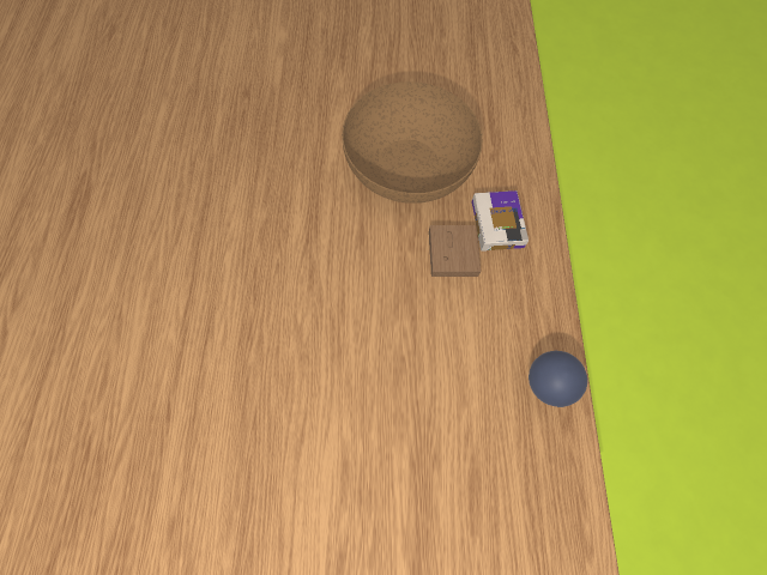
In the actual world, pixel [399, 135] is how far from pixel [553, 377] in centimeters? approximately 40.3 centimetres
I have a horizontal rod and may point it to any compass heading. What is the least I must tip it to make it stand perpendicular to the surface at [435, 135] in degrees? approximately 58°
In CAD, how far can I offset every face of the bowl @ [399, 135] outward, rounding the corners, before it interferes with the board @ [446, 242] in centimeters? approximately 3.1 centimetres
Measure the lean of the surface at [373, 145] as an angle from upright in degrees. approximately 59°
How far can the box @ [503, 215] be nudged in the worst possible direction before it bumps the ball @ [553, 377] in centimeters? approximately 15.2 centimetres
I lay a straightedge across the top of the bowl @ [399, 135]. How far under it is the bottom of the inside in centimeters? approximately 6.2 centimetres
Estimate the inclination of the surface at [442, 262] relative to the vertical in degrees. approximately 88°
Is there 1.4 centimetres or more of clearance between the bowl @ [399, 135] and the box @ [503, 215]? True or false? true
